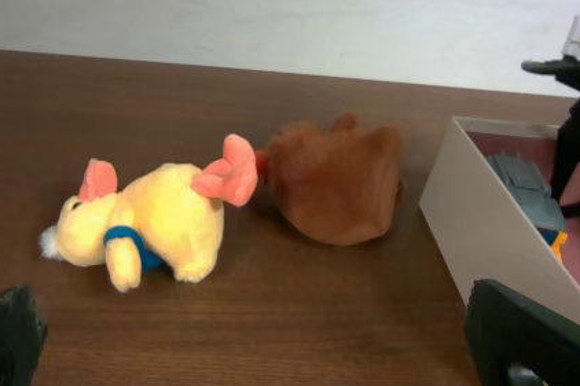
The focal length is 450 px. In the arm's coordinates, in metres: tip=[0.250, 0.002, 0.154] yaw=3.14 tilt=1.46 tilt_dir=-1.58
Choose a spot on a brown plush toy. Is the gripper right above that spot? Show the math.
Brown plush toy: pixel (329, 169)
Spot straight below the gripper: below the image
Gap right in the image ≈ 0.062 m
Gap up in the image ≈ 0.206 m
Image right, in the arm's axes = (cos(yaw), sin(yaw)) = (cos(3.14), sin(3.14)) = (-1.000, 0.002)
Image up, in the arm's axes = (-sin(yaw), cos(yaw)) = (-0.002, -1.000)
Move = gap right × image right + gap up × image up = 0.062 × (-1.000, 0.002) + 0.206 × (-0.002, -1.000) = (-0.062, -0.206) m
Goal = tip + move = (0.250, 0.002) + (-0.062, -0.206) = (0.188, -0.204) m
Length of the move = √((-0.062)² + (-0.206)²) = 0.215 m
Lined up (within 0.02 m)? 0.215 ≥ 0.02, so no
